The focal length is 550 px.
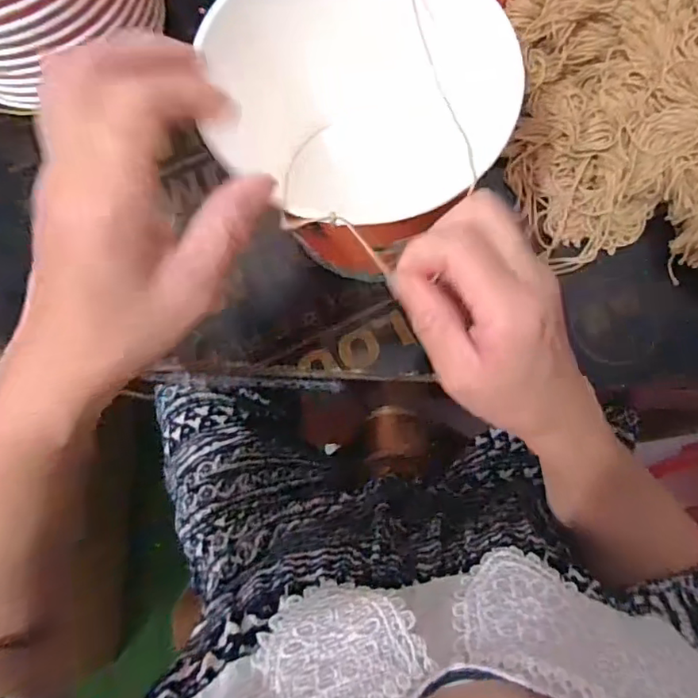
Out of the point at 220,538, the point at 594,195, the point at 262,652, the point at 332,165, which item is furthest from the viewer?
the point at 220,538

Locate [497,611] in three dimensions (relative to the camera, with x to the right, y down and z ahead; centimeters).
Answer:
(7.4, 12.7, 26.4)

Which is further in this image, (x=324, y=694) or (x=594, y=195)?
(x=594, y=195)

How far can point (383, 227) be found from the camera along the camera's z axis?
297 millimetres

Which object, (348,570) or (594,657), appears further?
(348,570)

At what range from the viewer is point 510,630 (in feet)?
0.827

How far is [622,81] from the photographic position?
349 millimetres

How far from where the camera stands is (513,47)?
26.6 centimetres

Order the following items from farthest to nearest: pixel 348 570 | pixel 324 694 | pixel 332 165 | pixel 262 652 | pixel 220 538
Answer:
pixel 220 538 > pixel 332 165 > pixel 348 570 > pixel 262 652 > pixel 324 694

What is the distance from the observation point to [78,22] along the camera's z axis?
39.8 cm

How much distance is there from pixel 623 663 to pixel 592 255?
254 millimetres

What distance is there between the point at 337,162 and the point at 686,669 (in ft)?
1.259

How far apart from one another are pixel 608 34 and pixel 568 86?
0.144ft

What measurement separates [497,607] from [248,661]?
117 millimetres

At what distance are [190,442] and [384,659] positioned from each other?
46.8cm

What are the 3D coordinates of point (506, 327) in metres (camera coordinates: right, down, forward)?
(0.067, -0.009, 0.223)

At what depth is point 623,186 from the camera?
352 millimetres

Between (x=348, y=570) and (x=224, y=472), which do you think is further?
(x=224, y=472)

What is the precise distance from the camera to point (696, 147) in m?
0.330

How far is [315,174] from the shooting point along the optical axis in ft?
1.394

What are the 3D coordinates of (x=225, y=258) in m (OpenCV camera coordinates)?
(-0.049, -0.038, 0.235)

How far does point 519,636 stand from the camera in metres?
0.248

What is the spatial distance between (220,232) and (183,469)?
0.474 meters
